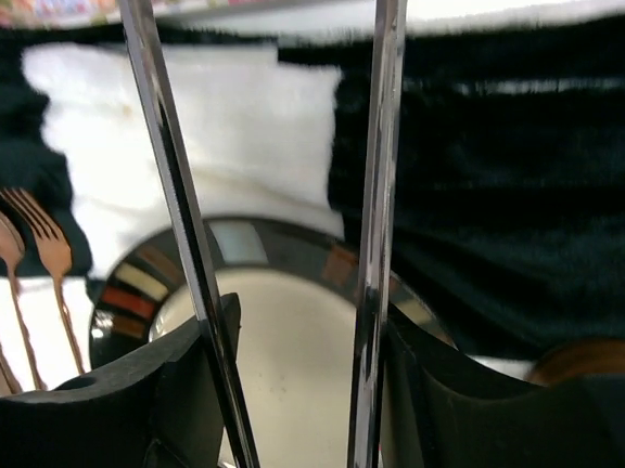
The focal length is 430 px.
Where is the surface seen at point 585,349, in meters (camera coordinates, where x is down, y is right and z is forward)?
(0.054, 0.127, 0.196)

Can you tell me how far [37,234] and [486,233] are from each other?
251mm

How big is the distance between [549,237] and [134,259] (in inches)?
8.02

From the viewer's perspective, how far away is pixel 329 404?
0.248 m

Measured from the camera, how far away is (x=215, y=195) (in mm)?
216

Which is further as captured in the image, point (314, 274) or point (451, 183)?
point (314, 274)

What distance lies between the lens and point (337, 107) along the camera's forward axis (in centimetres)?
18.5

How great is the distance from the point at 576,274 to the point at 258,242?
0.484 ft

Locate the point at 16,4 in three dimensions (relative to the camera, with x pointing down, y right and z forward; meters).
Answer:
(-0.115, -0.148, 0.217)

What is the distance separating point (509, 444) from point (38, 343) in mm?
327

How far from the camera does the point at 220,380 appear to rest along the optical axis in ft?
0.368

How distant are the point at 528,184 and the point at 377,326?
11.5cm

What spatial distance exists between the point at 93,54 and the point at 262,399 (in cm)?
20.7

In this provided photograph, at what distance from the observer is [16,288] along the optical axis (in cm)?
27.8

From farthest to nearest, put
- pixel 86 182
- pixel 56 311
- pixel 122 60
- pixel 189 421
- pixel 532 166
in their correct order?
pixel 56 311, pixel 86 182, pixel 122 60, pixel 532 166, pixel 189 421

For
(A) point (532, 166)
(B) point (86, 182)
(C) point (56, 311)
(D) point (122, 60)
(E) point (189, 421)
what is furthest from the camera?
(C) point (56, 311)

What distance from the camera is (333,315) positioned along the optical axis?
0.225 metres

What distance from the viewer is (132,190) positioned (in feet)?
0.767

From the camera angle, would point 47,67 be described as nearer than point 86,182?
Yes

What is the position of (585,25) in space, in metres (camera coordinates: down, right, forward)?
(-0.082, 0.107, 0.168)

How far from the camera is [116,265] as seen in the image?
22.9 cm

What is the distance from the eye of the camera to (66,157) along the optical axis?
23.5cm

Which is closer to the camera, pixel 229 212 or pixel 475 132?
pixel 475 132
